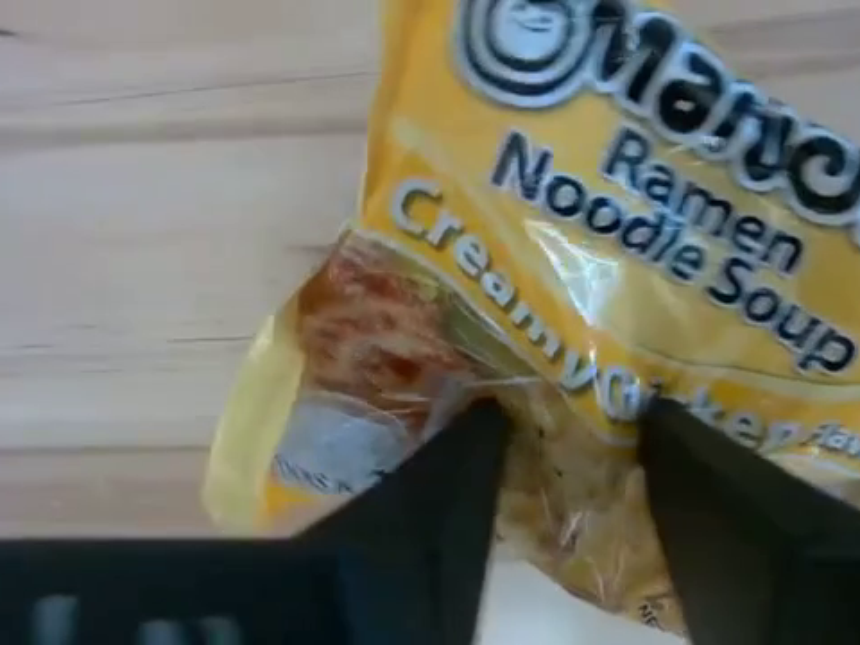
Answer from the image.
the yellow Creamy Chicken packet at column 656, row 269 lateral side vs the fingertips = right
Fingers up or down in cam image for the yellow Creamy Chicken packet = up
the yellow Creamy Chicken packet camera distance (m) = 0.088
